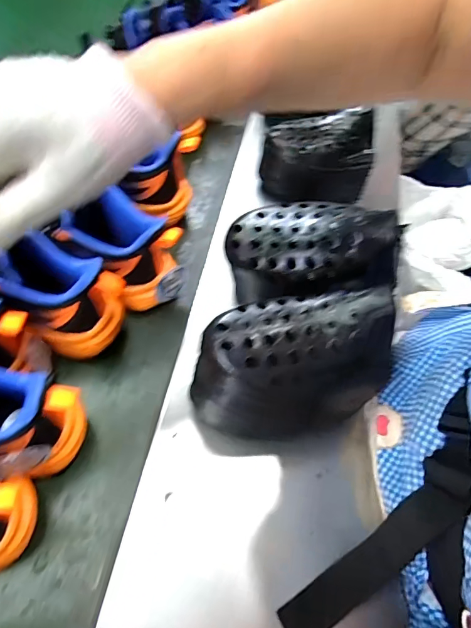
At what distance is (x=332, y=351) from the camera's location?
31.7 cm

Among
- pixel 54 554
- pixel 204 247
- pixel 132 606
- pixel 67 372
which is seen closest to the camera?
pixel 132 606

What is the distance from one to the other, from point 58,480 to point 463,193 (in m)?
0.89

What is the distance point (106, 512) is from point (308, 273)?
0.28m

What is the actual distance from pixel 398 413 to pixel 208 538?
196 mm

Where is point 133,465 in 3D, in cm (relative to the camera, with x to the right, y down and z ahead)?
(-9.9, 14.7, 38.1)

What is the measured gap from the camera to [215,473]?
0.36 m

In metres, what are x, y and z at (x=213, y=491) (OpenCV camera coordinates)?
(-0.020, 0.158, 0.354)

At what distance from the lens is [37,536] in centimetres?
33.6

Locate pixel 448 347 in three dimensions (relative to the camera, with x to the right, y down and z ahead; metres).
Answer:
(0.187, 0.031, 0.380)

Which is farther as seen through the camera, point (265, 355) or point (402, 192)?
point (402, 192)

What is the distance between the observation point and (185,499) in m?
0.35

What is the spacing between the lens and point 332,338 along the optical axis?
314 mm

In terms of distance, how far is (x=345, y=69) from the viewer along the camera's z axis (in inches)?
10.82

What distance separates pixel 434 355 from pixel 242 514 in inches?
8.76

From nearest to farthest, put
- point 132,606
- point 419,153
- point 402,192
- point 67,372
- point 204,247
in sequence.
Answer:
point 132,606, point 67,372, point 204,247, point 402,192, point 419,153

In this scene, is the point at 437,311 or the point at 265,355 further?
the point at 437,311

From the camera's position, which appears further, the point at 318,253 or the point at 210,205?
the point at 210,205

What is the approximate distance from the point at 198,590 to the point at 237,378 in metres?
0.17

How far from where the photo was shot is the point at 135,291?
0.46 m

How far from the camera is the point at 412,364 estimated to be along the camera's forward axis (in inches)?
15.47

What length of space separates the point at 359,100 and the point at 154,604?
40.4 centimetres

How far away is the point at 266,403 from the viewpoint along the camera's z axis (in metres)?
0.33
